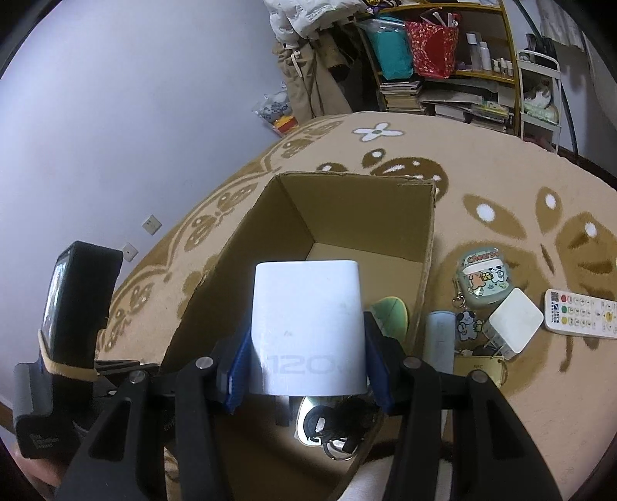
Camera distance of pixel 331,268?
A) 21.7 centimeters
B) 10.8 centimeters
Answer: B)
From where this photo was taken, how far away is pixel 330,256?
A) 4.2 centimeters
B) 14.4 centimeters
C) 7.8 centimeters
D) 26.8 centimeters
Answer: D)
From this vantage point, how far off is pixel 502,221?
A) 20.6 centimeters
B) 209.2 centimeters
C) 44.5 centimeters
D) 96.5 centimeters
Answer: A)
